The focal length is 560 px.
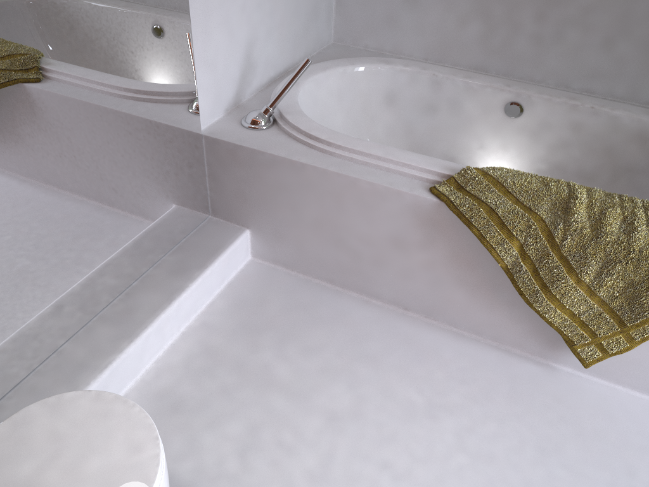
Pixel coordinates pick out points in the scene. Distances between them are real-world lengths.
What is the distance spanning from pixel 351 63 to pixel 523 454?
5.21 ft

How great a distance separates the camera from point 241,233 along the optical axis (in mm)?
1952

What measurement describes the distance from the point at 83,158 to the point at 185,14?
51 cm

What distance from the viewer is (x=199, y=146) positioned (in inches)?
71.8

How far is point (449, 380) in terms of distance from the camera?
165 cm

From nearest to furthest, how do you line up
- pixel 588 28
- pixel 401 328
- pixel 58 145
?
pixel 58 145 → pixel 401 328 → pixel 588 28

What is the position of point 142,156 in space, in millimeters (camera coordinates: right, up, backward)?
(-512, 245, -1580)

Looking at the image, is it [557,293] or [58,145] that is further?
[557,293]

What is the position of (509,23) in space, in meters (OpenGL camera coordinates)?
(0.73, 0.87, -2.22)

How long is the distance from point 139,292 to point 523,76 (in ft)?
5.64

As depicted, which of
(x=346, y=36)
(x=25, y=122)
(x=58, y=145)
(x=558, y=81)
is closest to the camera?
(x=25, y=122)

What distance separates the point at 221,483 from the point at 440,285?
0.84 meters

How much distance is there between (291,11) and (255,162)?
0.74 meters

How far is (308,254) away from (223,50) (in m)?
0.72

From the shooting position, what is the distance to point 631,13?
6.65ft

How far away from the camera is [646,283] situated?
141 cm

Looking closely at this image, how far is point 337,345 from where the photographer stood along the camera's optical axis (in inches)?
68.2

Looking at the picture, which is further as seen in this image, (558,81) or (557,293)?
(558,81)

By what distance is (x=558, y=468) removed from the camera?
4.72 ft

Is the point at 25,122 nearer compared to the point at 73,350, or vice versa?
the point at 25,122

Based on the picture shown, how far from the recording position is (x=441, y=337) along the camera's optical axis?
1780 millimetres

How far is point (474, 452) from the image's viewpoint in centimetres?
146

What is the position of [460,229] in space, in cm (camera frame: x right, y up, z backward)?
(39, 4, -160)
